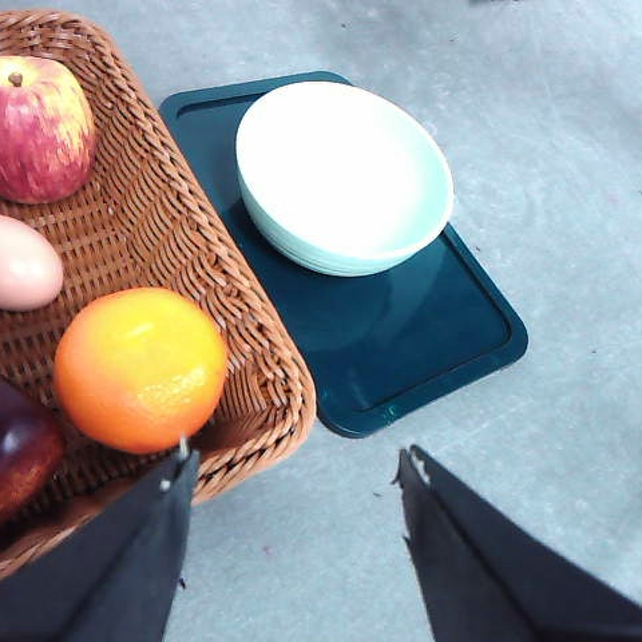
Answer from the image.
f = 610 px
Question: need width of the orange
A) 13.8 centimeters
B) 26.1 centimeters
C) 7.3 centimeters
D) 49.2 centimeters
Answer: C

